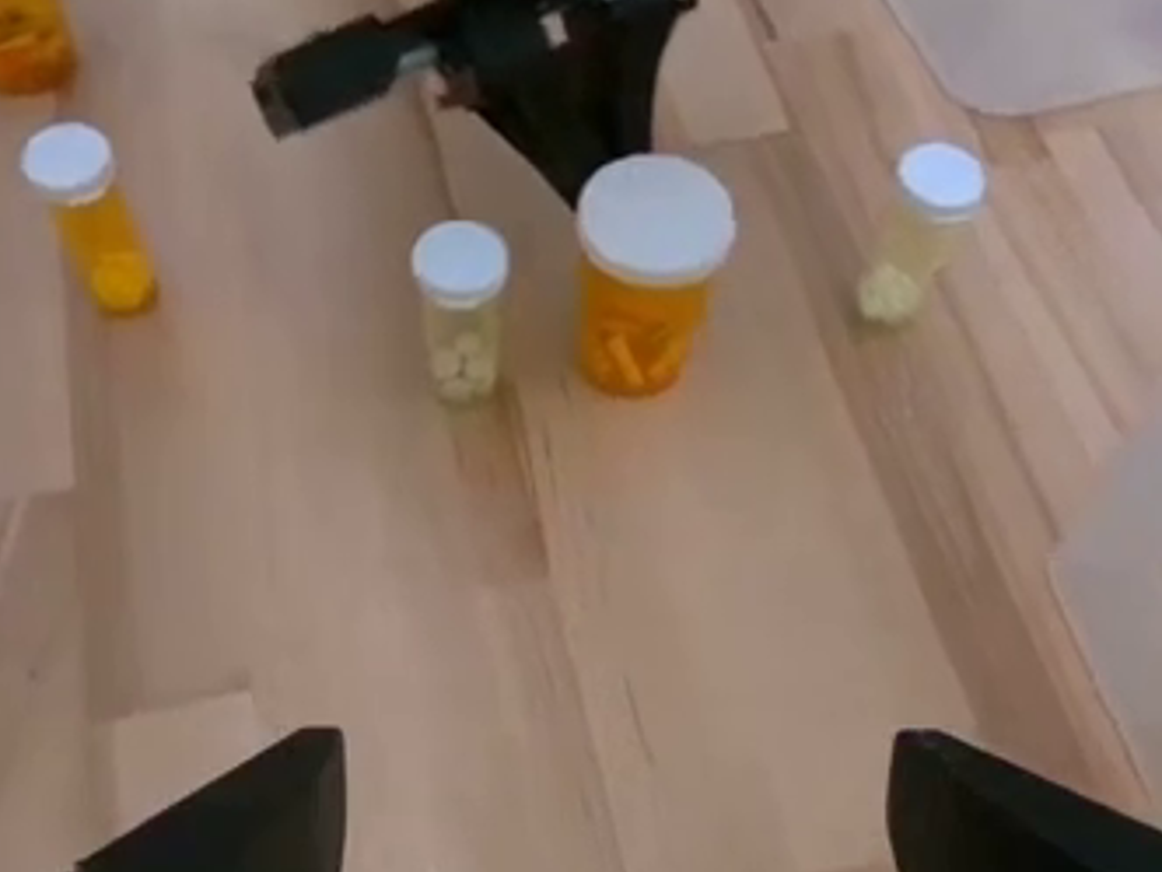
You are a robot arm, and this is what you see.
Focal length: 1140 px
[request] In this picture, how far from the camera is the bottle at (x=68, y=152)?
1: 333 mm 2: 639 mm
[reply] 1
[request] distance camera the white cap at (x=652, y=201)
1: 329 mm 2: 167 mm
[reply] 1
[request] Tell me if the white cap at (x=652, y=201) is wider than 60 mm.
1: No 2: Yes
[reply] 1
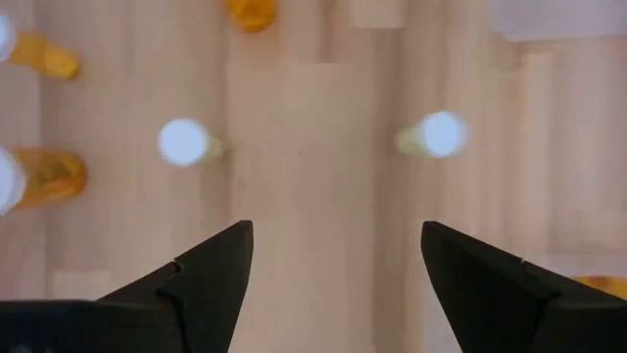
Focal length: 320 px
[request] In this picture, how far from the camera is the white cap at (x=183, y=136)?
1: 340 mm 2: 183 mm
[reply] 2
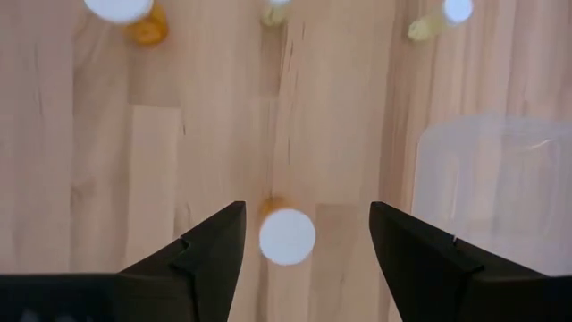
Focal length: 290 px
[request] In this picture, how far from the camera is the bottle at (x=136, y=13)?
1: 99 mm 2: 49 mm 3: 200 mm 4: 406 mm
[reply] 3
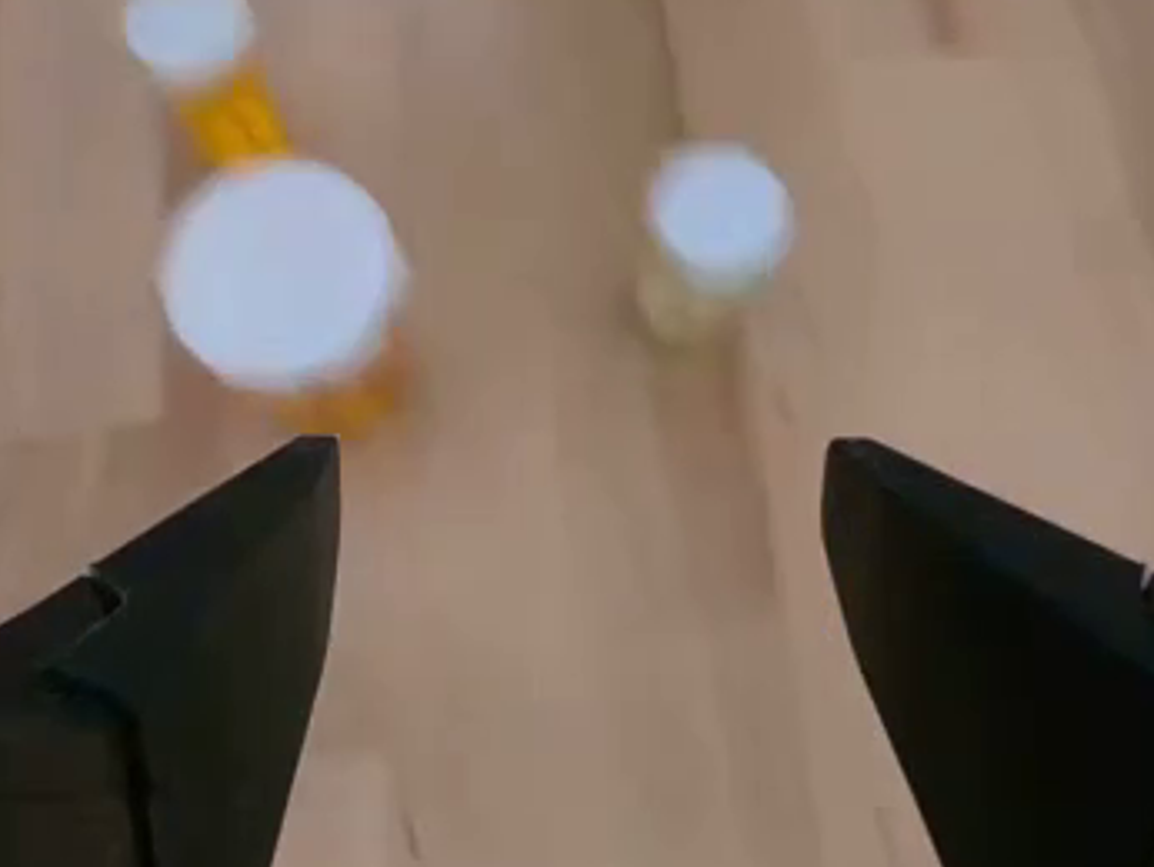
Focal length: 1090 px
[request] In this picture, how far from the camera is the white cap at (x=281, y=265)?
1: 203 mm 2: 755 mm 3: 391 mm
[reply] 1
